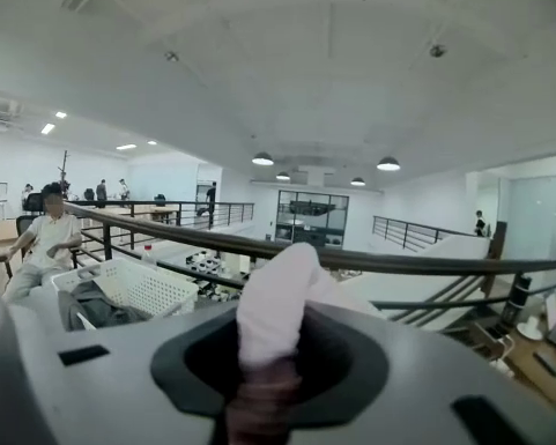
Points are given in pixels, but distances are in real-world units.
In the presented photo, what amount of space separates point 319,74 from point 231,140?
9.405 feet

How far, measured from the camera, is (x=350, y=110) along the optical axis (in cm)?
320.9

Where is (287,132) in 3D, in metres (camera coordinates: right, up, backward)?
(0.258, 2.465, -4.427)

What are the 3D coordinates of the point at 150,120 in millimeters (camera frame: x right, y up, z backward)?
(-2187, 1726, -2324)

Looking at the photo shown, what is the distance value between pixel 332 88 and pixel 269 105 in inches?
55.63

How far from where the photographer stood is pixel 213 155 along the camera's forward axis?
4157mm

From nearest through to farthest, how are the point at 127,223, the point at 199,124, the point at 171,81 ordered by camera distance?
the point at 127,223 < the point at 171,81 < the point at 199,124

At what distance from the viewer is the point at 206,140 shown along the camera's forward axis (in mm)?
3713

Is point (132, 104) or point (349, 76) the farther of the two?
point (349, 76)

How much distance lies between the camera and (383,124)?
3.306 meters

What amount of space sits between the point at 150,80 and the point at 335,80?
3.201 meters

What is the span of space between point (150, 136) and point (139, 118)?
395 mm

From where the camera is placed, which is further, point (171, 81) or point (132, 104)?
point (171, 81)

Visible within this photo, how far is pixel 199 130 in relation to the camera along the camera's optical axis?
11.078 ft

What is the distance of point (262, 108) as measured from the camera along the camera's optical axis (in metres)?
3.531

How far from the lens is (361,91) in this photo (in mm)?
2643

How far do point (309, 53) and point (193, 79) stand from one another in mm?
2210

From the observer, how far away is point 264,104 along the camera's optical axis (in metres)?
3.414

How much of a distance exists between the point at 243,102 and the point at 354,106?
2.405m

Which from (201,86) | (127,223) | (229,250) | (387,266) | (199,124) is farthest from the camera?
(199,124)

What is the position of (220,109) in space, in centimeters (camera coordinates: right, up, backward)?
(-136.8, 267.0, -355.0)

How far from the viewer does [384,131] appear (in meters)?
3.504

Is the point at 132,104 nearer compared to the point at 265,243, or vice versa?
the point at 265,243
